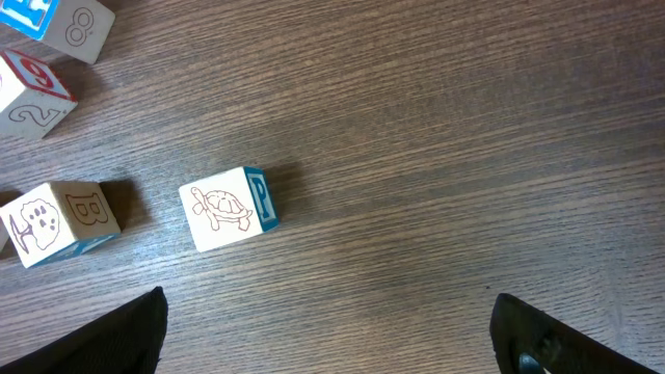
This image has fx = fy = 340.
Q: With x set to the red-numbered cube seen at (37, 100)'s center column, would img[:, :x] contain the turtle cube seen at (227, 198)'s center?
A: No.
Q: A box must be placed so both the turtle cube seen at (227, 198) and the red-numbered cube seen at (37, 100) are to its left in the image. Which one should it sit just beside, the red-numbered cube seen at (37, 100) or the turtle cube seen at (227, 198)?
A: The turtle cube.
Q: Which of the red-numbered cube seen at (37, 100) or the cream cube seen at (58, 219) survives longer if the picture is cropped upward from its bottom?
A: The red-numbered cube.
Q: Assuming x increases rightward, does the cream cube seen at (58, 219) have a smaller x-coordinate than the image's centre pixel?
A: Yes.
Q: Is the gripper's right side, from the camera's view, the side facing the cream cube seen at (58, 219)?
A: No.
